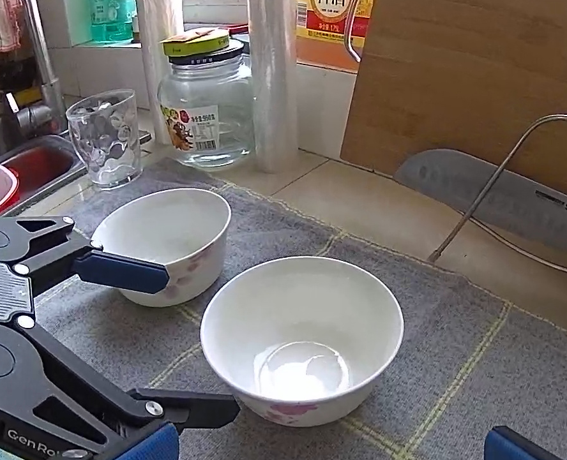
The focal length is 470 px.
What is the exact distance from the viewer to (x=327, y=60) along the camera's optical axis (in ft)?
1.62

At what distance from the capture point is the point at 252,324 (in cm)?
29.4

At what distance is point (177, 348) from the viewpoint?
12.43 inches

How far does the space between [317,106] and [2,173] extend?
0.45 m

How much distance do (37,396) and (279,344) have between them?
184mm

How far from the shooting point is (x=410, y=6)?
1.153 ft

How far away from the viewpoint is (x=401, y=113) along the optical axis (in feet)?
1.23

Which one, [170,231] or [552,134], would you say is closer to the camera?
[552,134]

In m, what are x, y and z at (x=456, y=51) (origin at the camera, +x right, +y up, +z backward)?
(0.130, 0.145, -0.338)

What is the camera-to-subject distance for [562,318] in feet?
1.03

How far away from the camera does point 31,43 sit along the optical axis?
2.090 feet

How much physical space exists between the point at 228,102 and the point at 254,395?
0.36 m

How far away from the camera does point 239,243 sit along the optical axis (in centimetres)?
40.3

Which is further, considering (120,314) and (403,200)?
(403,200)

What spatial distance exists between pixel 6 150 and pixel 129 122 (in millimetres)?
650

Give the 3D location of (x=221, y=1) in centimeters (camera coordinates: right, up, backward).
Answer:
(-10.5, 37.0, -69.7)

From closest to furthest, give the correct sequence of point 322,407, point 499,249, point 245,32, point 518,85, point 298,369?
point 322,407, point 298,369, point 518,85, point 499,249, point 245,32

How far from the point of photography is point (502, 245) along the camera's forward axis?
0.39 metres

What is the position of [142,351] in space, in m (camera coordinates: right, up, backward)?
(-0.100, -0.082, -0.315)

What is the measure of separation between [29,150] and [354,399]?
68.2 cm

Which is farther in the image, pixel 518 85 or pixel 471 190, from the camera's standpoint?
pixel 471 190

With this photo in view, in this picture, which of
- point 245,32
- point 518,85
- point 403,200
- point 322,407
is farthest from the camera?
point 245,32

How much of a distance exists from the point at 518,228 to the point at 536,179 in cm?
4.1
